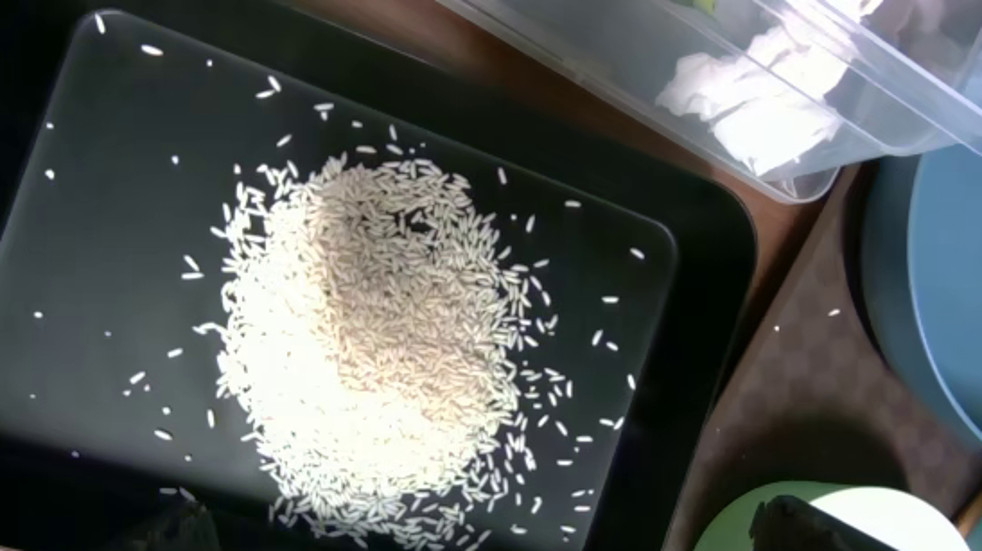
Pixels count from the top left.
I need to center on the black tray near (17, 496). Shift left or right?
Confirmed: left.
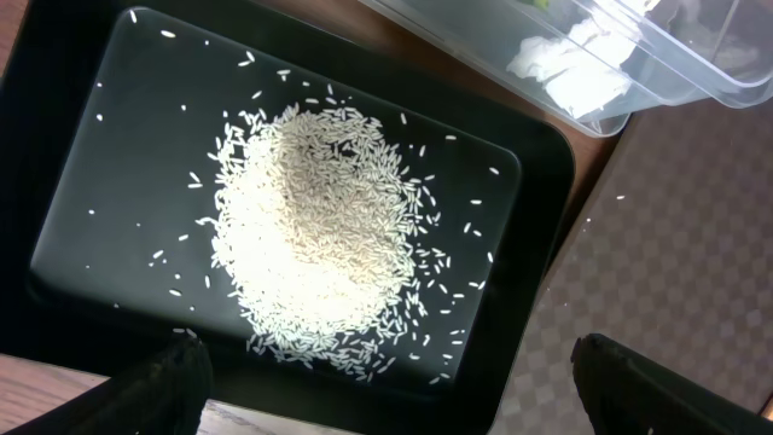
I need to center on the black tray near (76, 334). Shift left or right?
Confirmed: left.
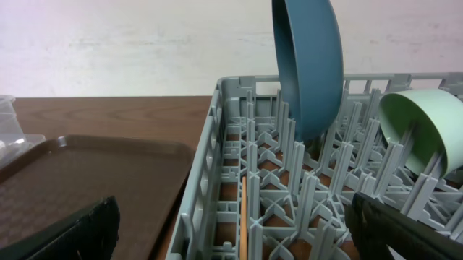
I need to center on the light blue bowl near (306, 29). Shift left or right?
Confirmed: right.
